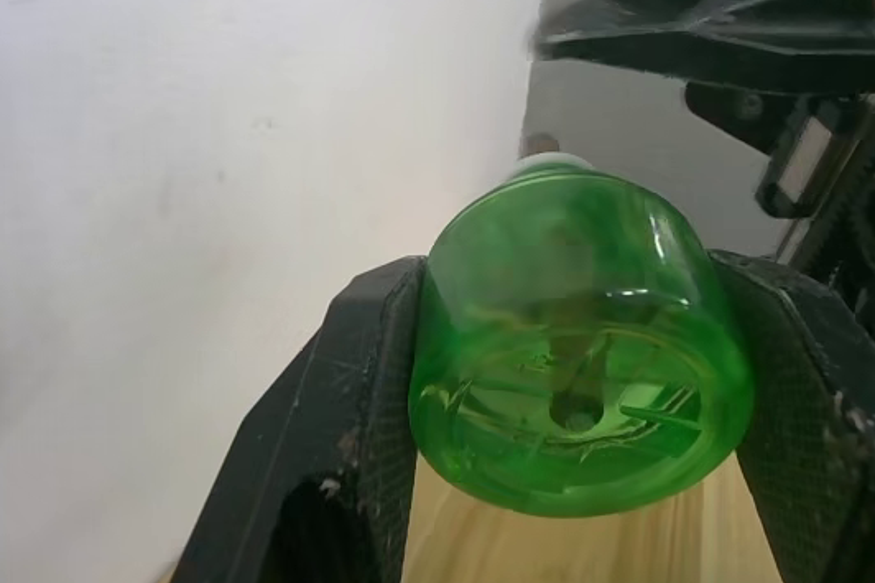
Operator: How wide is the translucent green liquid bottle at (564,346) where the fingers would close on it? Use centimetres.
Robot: Around 4.0 centimetres across.
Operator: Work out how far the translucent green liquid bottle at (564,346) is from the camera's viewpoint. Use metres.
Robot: About 0.077 metres.
